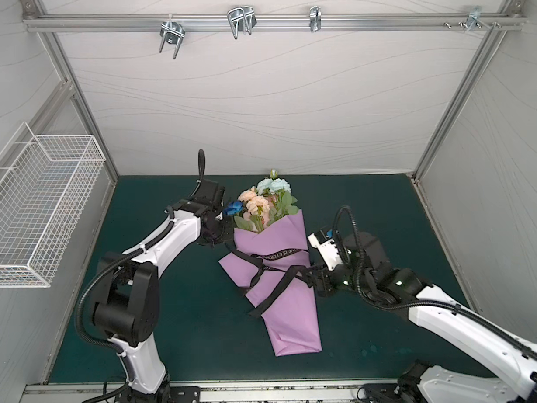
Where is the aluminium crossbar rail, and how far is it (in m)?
(34, 22), 0.789 m
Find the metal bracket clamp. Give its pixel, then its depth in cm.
(315, 21), 80.1 cm
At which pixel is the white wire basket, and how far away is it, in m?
(36, 207), 0.727 m
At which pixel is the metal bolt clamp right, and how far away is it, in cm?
(473, 16), 78.3 cm
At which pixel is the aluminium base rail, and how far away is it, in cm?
(262, 402), 76.5 cm
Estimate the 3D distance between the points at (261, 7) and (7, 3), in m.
0.599
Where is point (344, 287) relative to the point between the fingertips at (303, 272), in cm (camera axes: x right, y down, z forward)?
7.2, 0.8, -11.4
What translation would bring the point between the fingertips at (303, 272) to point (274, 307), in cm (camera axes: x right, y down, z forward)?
-6.7, 10.7, 6.0
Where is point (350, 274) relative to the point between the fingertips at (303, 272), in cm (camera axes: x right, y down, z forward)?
8.0, -2.2, -12.8
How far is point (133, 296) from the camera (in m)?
0.482
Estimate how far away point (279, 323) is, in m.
0.853
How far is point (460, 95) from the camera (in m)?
0.999
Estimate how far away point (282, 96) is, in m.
1.013
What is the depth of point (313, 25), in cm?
80.2
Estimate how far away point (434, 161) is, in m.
1.198
